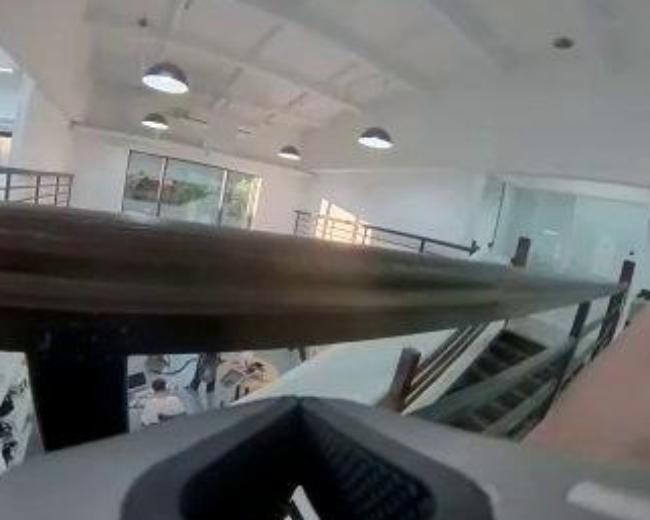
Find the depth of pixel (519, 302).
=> 0.36 m
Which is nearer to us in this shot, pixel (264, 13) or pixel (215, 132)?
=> pixel (264, 13)
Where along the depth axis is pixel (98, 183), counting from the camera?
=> 5.00 m
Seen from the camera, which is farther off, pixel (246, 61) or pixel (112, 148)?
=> pixel (112, 148)
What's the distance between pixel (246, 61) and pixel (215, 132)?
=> 1.49 m
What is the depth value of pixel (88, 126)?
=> 4.37 m
